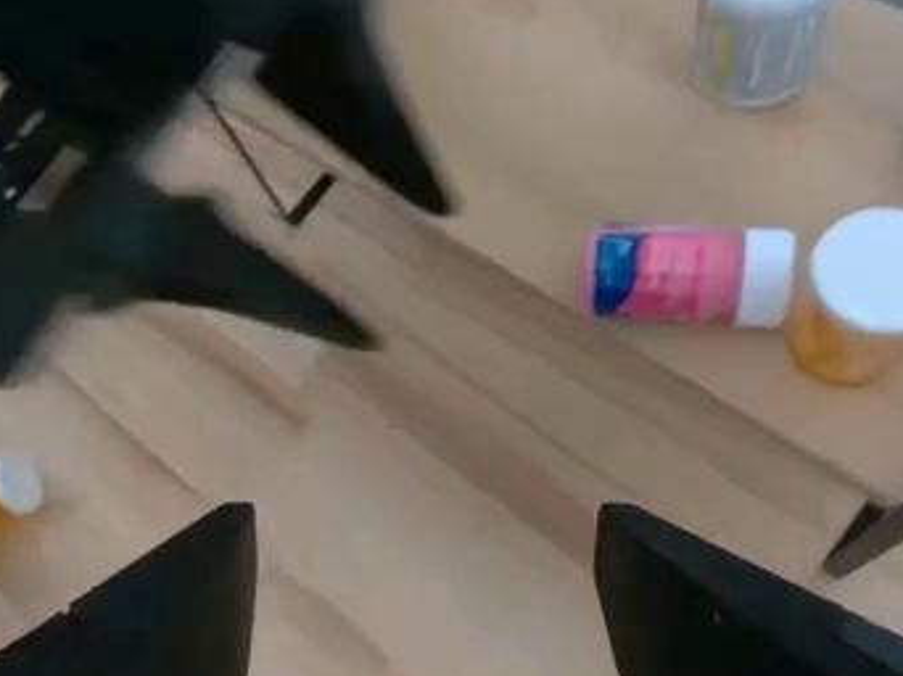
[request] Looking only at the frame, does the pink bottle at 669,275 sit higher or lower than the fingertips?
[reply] higher
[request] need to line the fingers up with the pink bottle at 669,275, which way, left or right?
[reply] right
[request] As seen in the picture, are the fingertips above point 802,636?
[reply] yes
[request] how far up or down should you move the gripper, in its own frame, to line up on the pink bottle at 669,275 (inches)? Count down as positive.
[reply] 0.8
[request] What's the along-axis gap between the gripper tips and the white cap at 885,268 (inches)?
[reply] 7.1
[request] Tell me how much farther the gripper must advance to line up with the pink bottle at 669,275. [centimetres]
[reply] 23.1
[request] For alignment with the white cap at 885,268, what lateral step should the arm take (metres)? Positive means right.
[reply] 0.165
